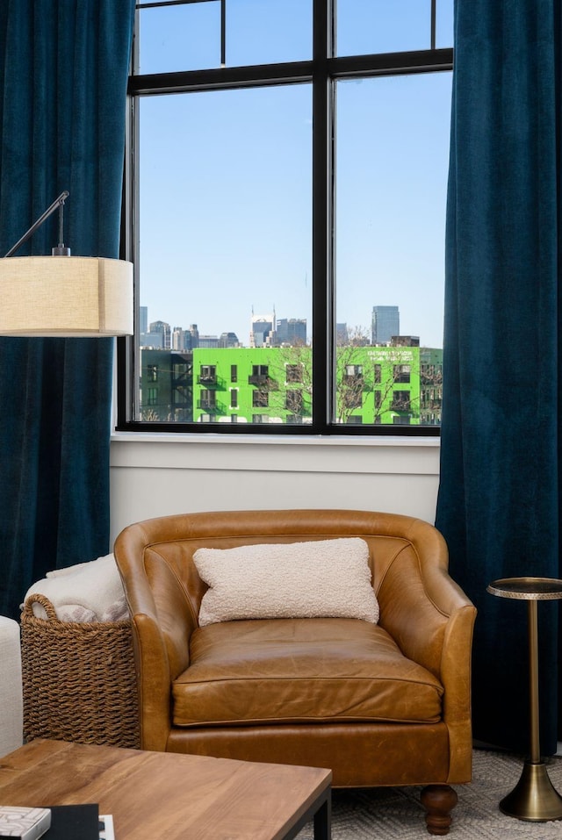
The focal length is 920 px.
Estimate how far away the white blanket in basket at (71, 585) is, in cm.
294.1
